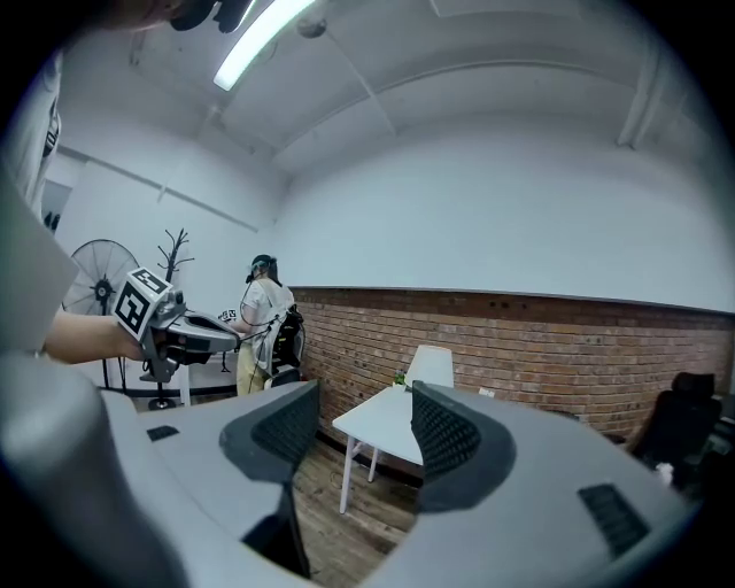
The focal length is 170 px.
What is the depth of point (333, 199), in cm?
159.8
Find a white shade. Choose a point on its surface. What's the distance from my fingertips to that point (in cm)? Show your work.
Where the fingertips would meet: pixel (357, 375), depth ≈ 10.7 cm
White shade: pixel (432, 362), depth ≈ 65.0 cm
Forward = object depth − fingertip depth = 65.0 − 10.7 = 54.3 cm
Right of the fingertips ≈ 26.4 cm
Down from the fingertips ≈ 22.3 cm
Distance = √(forward² + right² + down²) = √(54.3² + 26.4² + 22.3²) = 64.4 cm
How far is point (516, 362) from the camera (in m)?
0.768
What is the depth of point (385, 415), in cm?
73.0
